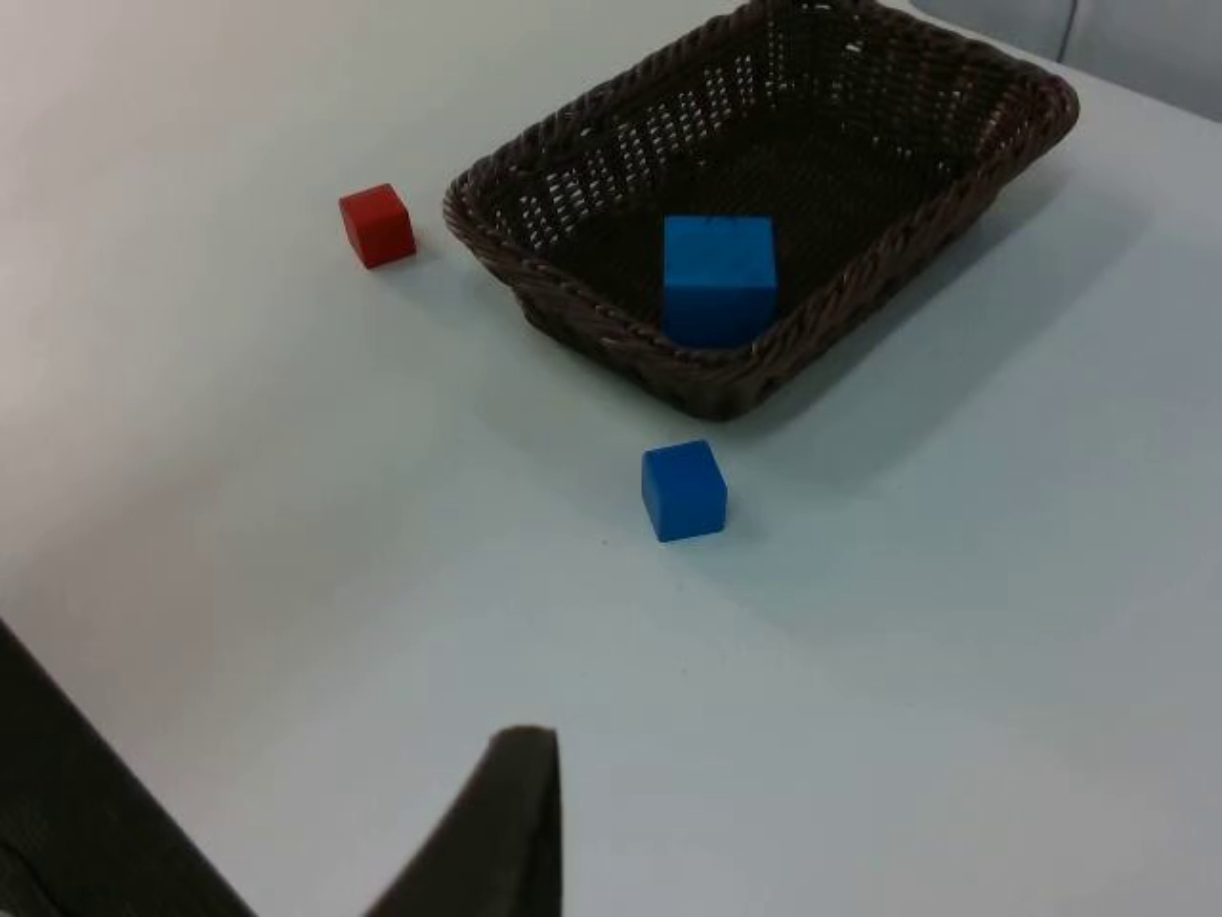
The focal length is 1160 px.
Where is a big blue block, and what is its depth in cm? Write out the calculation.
Pixel: (718, 304)
Endpoints: (665, 281), (776, 281)
Span in the image = 776 − 665 = 111 px
True span ≈ 4.8 cm
Depth = focal length × true span / span in the image = 1160 × 4.8 / 111 = 50.2 cm
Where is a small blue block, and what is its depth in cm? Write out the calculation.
Pixel: (680, 478)
Endpoints: (675, 445), (692, 535)
Span in the image = √((692 − 675)² + (535 − 445)²) = 92 px
True span ≈ 3.9 cm
Depth = focal length × true span / span in the image = 1160 × 3.9 / 92 = 49.2 cm
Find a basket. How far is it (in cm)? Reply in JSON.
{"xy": [854, 123], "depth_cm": 67.9}
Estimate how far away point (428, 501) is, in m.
0.516
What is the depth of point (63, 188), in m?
0.687
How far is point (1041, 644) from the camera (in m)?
0.458
